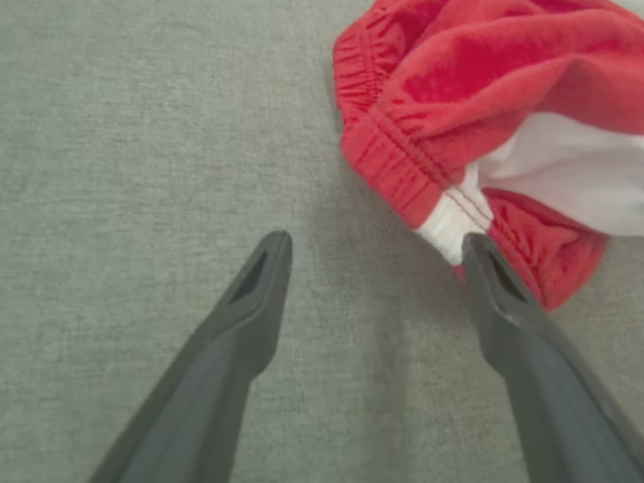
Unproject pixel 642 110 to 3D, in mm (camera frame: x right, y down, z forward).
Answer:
(88, -36, 106)

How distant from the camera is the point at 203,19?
0.201m

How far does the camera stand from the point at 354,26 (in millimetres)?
182

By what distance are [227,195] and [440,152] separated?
0.250 feet

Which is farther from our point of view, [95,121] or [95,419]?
[95,121]

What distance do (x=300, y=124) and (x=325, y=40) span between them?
66 millimetres

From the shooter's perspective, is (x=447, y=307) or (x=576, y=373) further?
(x=447, y=307)

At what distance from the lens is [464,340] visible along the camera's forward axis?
0.447 feet

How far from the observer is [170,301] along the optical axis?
126 mm

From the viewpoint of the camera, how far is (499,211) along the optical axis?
0.128 metres

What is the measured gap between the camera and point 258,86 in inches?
7.08

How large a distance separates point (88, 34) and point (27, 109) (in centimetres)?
4.9

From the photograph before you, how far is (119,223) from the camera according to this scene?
0.136m

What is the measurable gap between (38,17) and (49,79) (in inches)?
1.74

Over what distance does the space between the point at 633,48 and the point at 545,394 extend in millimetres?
216

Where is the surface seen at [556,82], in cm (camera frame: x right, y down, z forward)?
(6.0, -4.1, 10.3)

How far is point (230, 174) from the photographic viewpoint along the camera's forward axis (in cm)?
15.3

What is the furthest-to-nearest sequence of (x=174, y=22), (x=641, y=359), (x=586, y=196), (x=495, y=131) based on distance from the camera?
(x=174, y=22)
(x=641, y=359)
(x=586, y=196)
(x=495, y=131)

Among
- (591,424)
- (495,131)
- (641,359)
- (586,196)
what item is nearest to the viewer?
(591,424)

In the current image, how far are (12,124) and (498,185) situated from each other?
0.162m

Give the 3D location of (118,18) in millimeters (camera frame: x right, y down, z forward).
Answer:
(-90, -99, 190)

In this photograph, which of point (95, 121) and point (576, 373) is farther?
point (95, 121)

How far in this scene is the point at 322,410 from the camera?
0.119m
